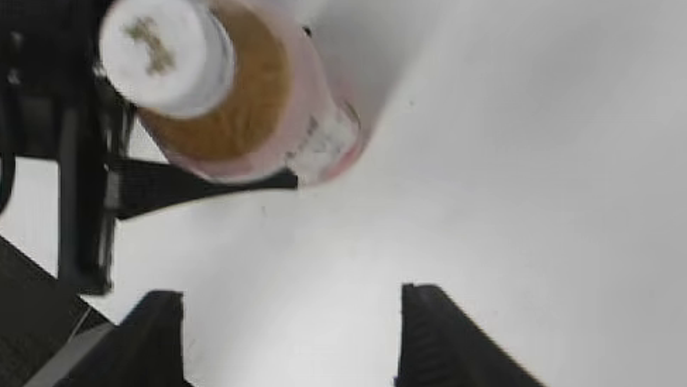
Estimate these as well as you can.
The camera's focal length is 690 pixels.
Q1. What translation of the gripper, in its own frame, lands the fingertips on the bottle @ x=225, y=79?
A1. That's 0.7 inches to the left, 0.9 inches up and 3.6 inches forward.

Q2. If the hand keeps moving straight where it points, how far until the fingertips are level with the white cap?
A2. Around 3.1 inches to go.

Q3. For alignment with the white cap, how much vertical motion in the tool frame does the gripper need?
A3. Shift 1.3 inches up to line up.

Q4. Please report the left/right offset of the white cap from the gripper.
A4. It comes to 1.2 inches to the left.

